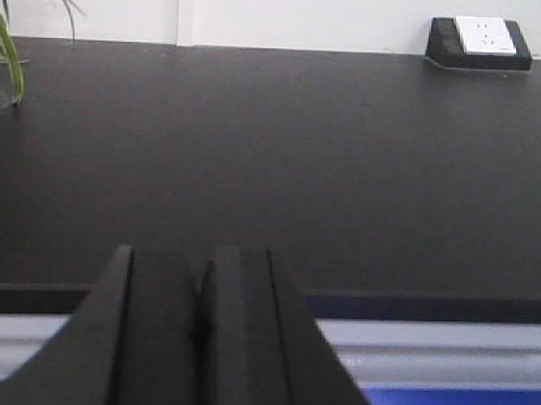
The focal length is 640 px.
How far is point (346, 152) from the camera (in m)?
0.687
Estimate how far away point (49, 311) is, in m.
0.438
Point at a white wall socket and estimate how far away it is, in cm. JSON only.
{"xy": [485, 35], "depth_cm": 109.5}
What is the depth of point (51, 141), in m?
0.670
